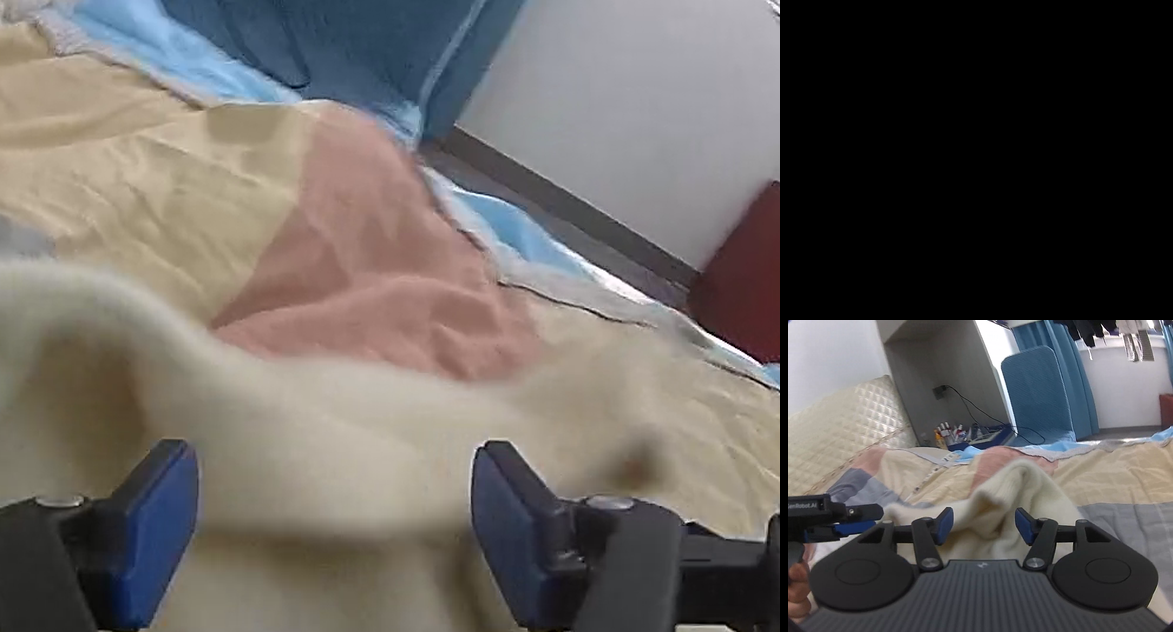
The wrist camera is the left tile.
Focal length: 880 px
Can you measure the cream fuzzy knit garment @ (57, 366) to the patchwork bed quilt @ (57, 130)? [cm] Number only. 20.1
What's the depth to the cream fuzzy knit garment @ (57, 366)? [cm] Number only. 21.0
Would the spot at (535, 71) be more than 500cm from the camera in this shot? no
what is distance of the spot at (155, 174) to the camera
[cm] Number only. 37.2
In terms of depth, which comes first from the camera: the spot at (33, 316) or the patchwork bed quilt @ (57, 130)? spot at (33, 316)
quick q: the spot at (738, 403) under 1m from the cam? yes
